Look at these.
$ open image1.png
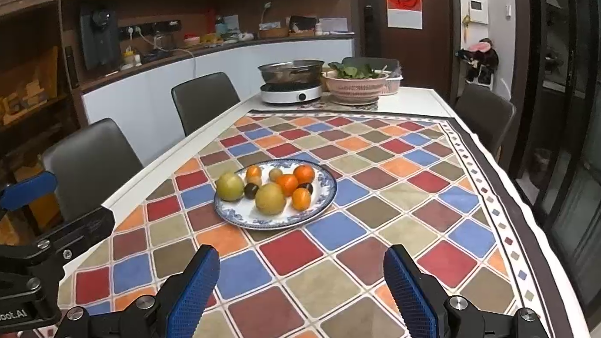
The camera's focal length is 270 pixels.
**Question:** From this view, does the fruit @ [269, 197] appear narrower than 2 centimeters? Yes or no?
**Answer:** no

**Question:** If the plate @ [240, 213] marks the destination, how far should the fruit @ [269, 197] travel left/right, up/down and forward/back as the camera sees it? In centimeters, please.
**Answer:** 5.1 to the left, 2.8 down, 2.2 forward

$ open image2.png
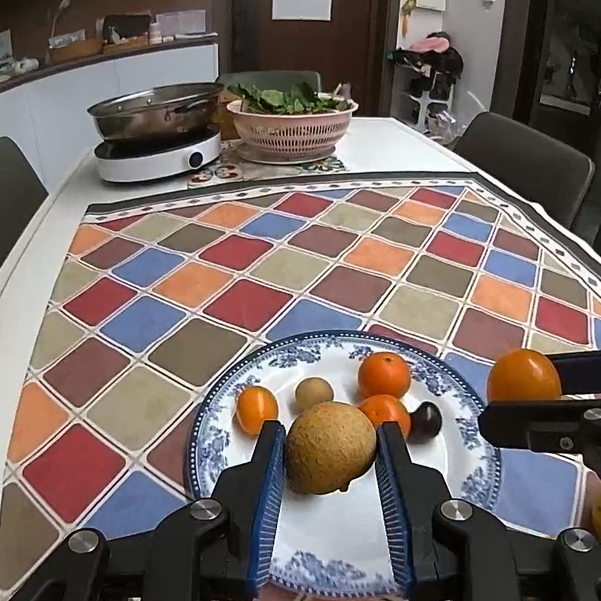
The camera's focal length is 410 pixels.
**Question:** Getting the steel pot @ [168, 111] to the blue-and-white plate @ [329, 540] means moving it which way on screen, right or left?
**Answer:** right

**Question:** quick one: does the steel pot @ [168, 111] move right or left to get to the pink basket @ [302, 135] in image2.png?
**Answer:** right

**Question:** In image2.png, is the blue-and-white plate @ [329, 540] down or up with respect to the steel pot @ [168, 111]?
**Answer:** down

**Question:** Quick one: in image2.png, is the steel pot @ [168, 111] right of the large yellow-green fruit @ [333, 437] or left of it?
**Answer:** left

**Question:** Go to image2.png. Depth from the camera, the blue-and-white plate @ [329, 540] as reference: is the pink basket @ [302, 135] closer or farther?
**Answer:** farther

